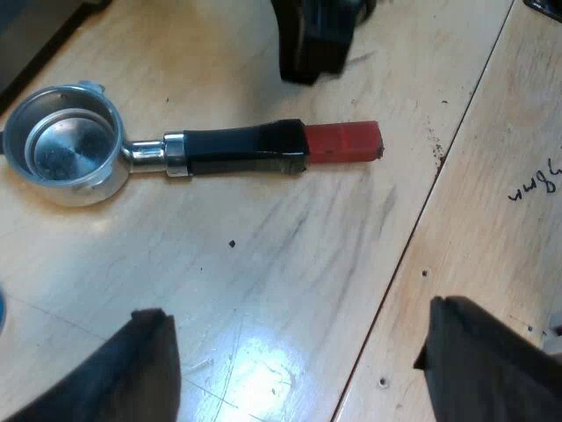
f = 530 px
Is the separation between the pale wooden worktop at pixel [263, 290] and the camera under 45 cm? yep
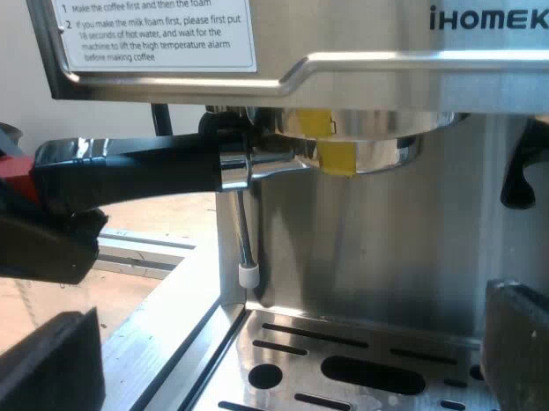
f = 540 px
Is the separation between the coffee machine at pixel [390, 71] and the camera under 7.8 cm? nope
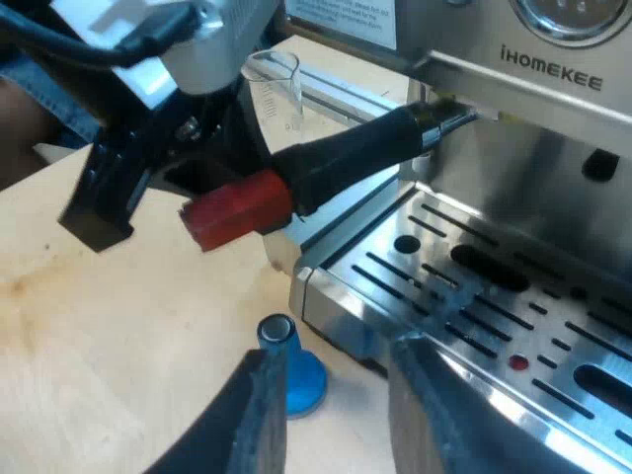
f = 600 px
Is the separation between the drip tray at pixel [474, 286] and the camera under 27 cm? nope
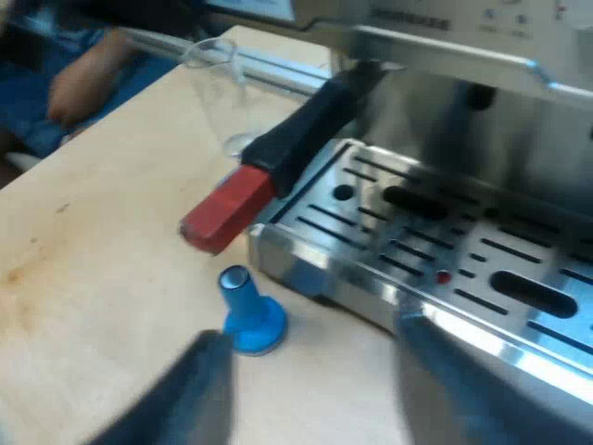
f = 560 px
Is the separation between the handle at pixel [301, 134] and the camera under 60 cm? yep
